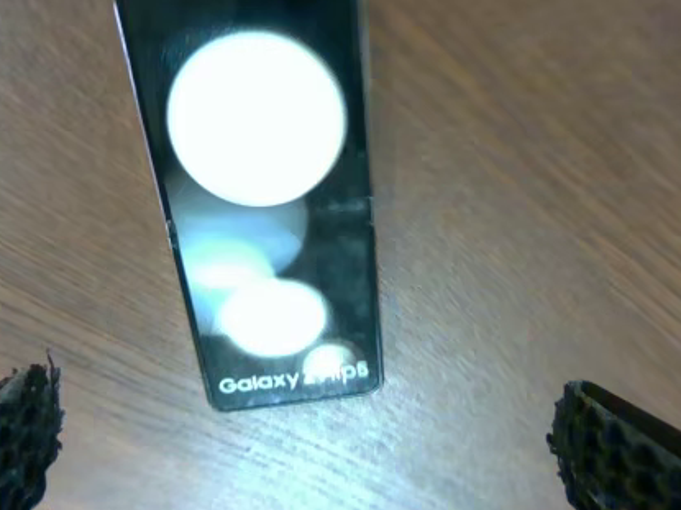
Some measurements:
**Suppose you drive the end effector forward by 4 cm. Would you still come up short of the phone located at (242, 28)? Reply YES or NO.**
YES

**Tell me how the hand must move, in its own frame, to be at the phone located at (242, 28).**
left 2.2 cm, up 5.3 cm, forward 9.9 cm

